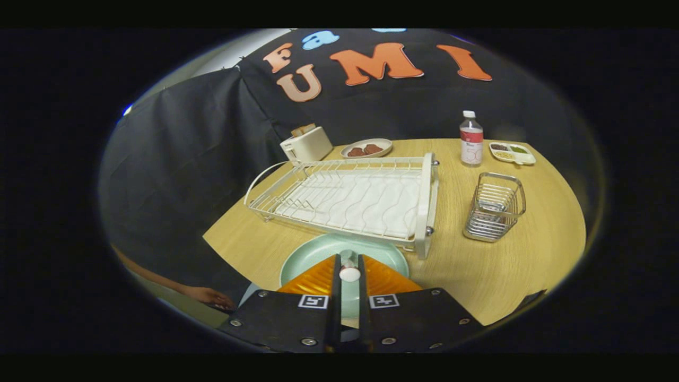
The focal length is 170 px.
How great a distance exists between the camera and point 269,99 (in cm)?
80.6

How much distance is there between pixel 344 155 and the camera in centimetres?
63.5

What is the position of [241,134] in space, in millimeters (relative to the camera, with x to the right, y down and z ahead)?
(-668, -473, 917)

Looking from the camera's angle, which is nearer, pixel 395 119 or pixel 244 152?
pixel 395 119

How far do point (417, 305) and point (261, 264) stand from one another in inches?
14.95

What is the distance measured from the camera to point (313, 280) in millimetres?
102

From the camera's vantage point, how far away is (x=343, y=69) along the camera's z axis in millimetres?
520

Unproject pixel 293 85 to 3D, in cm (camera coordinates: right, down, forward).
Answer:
(-25.2, -64.6, 67.0)

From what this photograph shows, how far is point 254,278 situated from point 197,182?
0.88 metres

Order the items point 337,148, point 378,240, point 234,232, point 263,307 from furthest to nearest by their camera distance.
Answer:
point 337,148 > point 234,232 > point 378,240 > point 263,307

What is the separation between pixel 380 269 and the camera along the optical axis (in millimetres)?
115

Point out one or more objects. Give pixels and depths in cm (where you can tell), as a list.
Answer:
- light wooden table [504,276]
- cream toaster [307,143]: 62.8 cm
- clear plastic bottle [471,139]
- small divided tray [512,153]
- silver wire basket [495,207]
- white wire dish rack [350,197]

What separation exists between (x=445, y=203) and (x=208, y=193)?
1190 millimetres

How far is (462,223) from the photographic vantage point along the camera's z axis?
0.826ft

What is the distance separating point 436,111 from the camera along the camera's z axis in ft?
1.59

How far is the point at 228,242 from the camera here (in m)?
0.47

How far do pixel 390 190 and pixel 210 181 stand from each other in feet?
3.48

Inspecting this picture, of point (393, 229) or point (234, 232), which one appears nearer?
point (393, 229)
